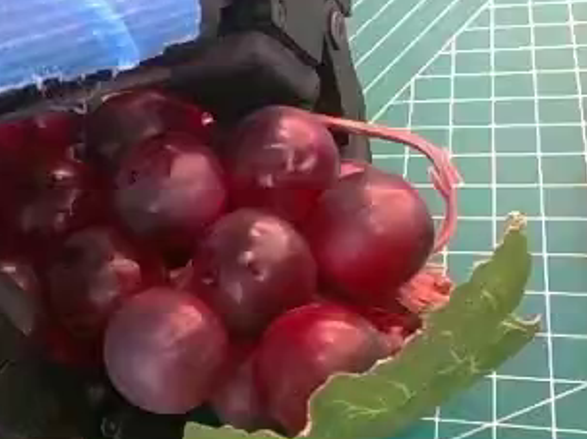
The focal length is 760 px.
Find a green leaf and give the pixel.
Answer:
(357, 397)

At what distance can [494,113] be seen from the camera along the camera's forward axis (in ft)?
0.624

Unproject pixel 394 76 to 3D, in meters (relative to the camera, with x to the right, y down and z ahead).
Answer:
(0.026, -0.037, 0.206)

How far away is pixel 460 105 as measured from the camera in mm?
194

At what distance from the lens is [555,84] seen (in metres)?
0.194

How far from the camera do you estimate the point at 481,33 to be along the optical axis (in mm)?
213

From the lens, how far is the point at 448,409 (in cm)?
13.6

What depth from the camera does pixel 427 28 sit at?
8.64 inches

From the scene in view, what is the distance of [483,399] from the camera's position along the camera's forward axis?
0.137m

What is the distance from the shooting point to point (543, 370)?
0.457 feet
